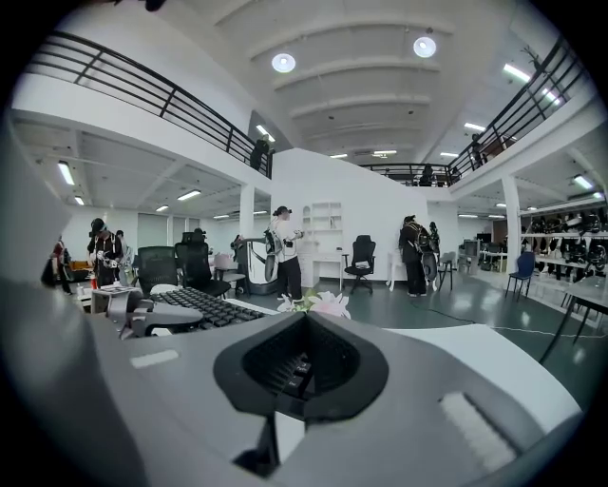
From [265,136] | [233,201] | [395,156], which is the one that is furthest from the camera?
[395,156]

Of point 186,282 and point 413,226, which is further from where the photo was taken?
point 413,226

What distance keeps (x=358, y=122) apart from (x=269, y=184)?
4.193m

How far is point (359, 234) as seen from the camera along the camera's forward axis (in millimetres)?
2902

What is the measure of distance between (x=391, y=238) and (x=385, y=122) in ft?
15.255

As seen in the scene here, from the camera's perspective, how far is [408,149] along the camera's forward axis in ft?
16.578

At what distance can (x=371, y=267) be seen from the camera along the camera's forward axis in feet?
8.244

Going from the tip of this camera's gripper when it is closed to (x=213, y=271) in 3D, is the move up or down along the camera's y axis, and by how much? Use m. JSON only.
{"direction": "down", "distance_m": 0.392}

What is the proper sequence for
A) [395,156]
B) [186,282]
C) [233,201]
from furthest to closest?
[395,156] > [233,201] > [186,282]

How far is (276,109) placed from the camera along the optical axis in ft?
11.494

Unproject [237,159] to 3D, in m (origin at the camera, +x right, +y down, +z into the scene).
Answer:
(-1.397, -1.647, 2.481)

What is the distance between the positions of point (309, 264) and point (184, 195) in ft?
11.370

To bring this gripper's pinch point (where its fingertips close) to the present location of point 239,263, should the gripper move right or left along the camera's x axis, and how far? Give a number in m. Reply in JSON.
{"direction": "left", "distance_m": 1.140}

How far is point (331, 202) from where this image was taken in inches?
119.12

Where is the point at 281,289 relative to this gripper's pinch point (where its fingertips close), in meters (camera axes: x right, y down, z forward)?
(-0.405, 0.742, 2.167)

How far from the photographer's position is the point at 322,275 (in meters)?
3.228

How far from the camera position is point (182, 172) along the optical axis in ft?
7.300

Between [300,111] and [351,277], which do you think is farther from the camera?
[300,111]

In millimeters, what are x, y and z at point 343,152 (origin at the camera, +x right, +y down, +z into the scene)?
(1703, -4116, 5922)

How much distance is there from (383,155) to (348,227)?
507.2cm

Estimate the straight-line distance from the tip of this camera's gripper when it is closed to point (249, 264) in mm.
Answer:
2472

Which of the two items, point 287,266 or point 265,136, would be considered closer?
point 287,266

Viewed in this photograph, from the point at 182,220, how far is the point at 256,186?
4.648m

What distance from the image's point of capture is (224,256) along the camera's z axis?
85.36 inches

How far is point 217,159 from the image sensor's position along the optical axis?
2077mm

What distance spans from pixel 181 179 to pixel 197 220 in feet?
14.575

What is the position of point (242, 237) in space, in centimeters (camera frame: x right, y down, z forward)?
(-128.2, -8.2, 273.1)
